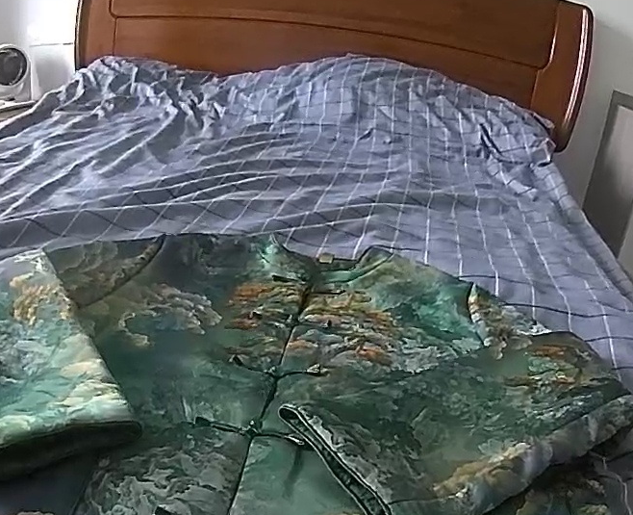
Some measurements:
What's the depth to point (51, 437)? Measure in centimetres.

Roughly 35.1 centimetres

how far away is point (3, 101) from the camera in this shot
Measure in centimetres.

Roughly 214.8 centimetres

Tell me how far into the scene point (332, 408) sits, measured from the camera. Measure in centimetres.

Roughly 41.7 centimetres

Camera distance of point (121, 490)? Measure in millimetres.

Roughly 343 millimetres

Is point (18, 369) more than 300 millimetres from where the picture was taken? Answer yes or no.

Yes

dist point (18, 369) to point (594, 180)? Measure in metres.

Roughly 2.167 metres

